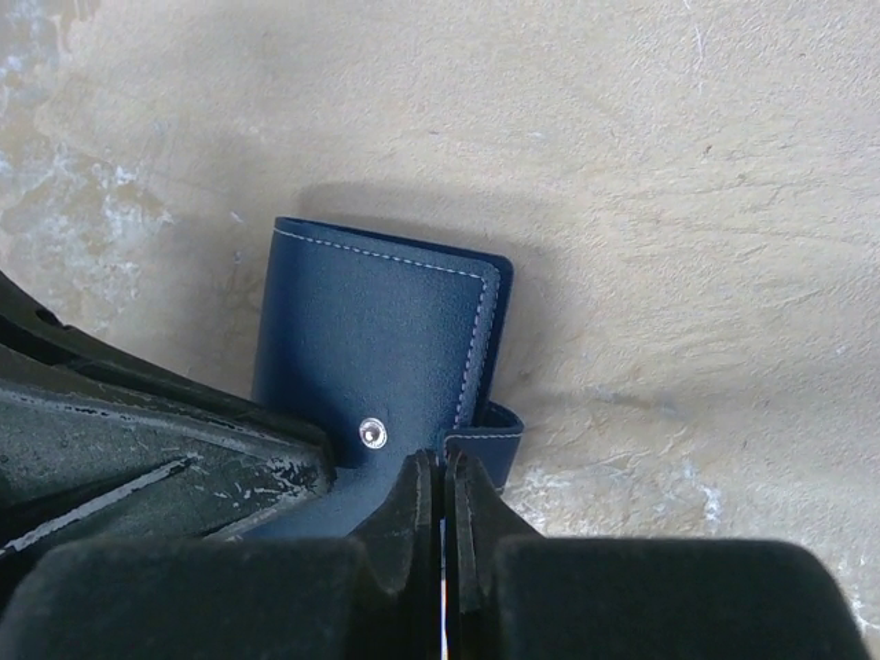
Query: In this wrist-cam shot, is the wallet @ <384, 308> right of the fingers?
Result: no
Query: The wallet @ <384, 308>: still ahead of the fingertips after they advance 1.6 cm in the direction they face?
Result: yes
